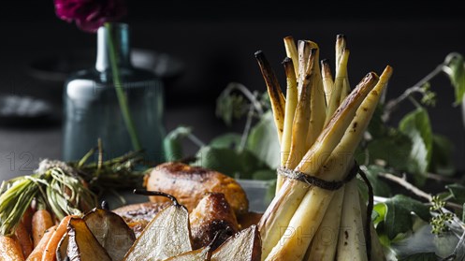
The teal glass vase @ (106,105) width? (in inches) 3.6 inches
Which of the teal glass vase @ (106,105) and the twine tied around parsnip @ (335,187) is at the front, depth-wise? The twine tied around parsnip
